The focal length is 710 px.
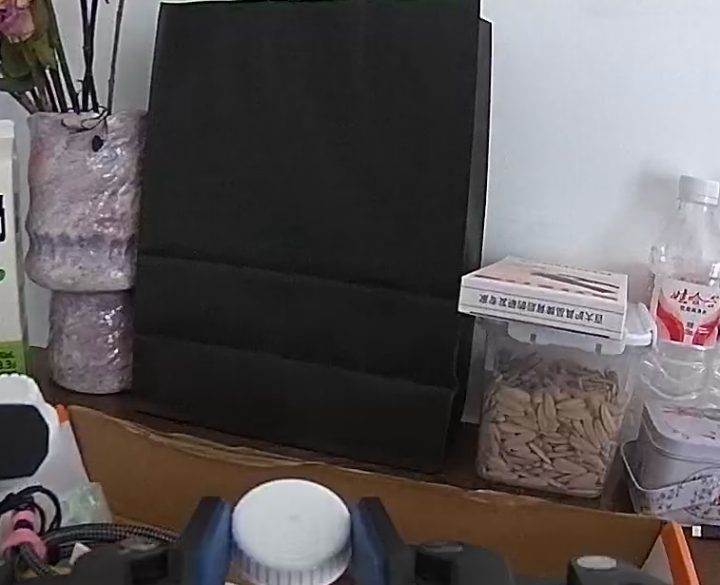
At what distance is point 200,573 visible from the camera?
0.318 ft

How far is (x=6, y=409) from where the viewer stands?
0.512ft

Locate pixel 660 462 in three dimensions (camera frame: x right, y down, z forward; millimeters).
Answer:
(199, 107, 424)

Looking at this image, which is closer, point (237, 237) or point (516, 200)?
point (237, 237)

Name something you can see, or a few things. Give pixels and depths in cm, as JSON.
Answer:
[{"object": "white cap", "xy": [293, 536], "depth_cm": 14.1}]

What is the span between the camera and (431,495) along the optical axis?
320 millimetres

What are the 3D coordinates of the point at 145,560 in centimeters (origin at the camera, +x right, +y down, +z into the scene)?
(-3.1, 3.8, 9.3)

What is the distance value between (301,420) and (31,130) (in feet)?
1.05

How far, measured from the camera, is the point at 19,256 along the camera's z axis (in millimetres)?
539

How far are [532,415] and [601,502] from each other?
0.08m

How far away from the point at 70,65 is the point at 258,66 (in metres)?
0.20

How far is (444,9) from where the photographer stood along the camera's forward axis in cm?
42.8

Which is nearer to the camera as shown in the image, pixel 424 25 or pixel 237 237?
pixel 424 25

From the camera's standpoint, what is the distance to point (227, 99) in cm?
49.4

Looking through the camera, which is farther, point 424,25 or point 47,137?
point 47,137

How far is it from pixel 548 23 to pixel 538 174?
0.12 meters

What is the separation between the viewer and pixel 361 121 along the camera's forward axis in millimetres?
465

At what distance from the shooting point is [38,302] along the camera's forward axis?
617 mm
